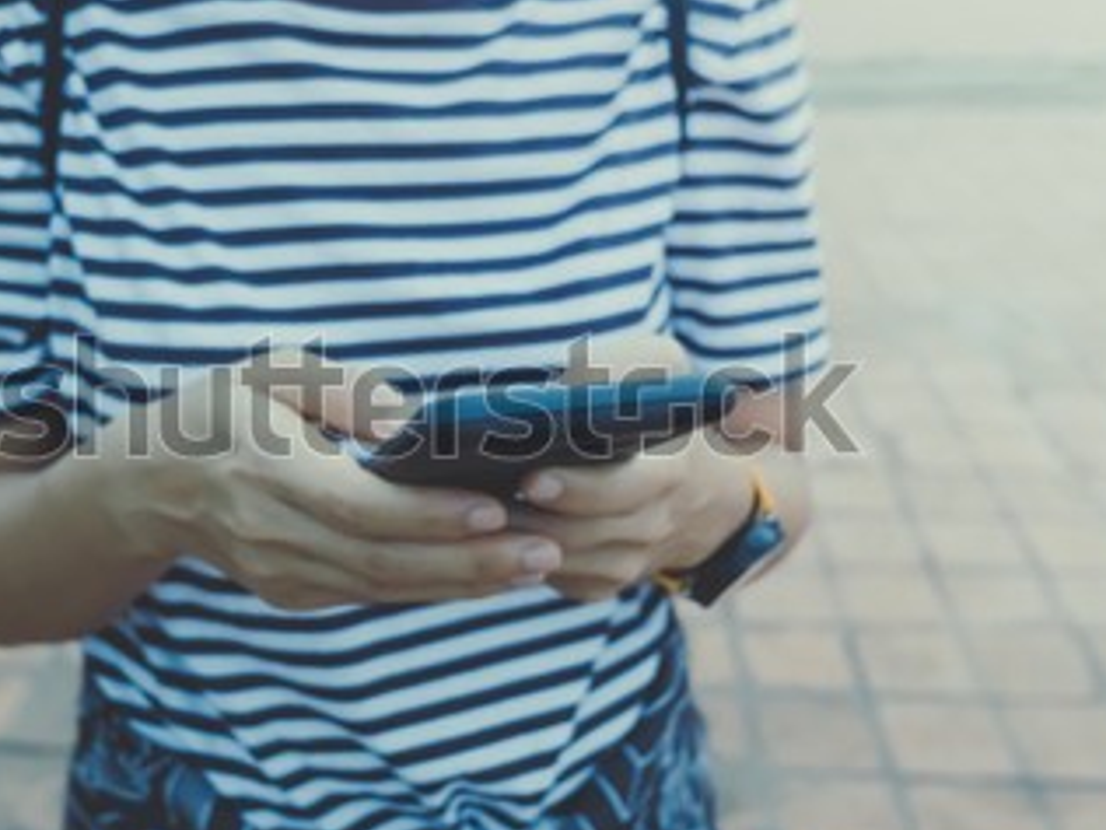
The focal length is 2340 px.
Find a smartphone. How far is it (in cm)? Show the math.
Pixel: (544, 429)
Endpoints: (362, 460), (736, 393)
Apparent size = √((736 − 362)² + (460 − 393)²) = 380 px
Physical size ≈ 14.7 cm
Distance = focal length × physical size ÷ apparent size = 2340 × 14.7 ÷ 380 = 90.5 cm
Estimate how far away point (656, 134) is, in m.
1.030
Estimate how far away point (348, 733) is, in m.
1.046
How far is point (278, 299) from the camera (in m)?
1.007
